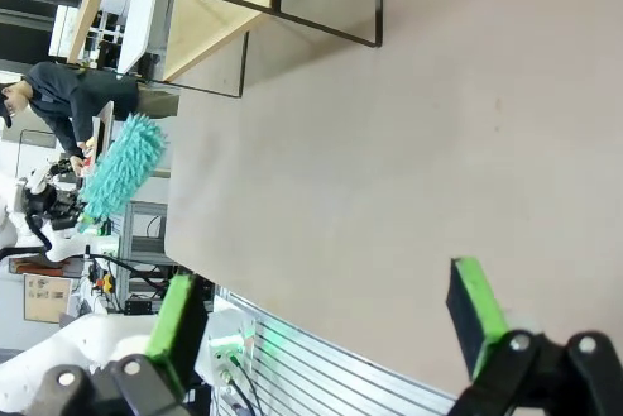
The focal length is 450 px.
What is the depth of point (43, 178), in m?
1.007
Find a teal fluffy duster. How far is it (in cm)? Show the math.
Pixel: (129, 162)
Edges: (104, 157), (142, 184)
Apparent span = sqrt((142 - 104)**2 + (184 - 157)**2) = 47 px
Physical span ~ 10.0 cm
Distance from the camera = focal length * physical span / apparent span = 450 * 10.0 / 47 = 95.7 cm
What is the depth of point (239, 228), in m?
0.830
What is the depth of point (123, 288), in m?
2.277
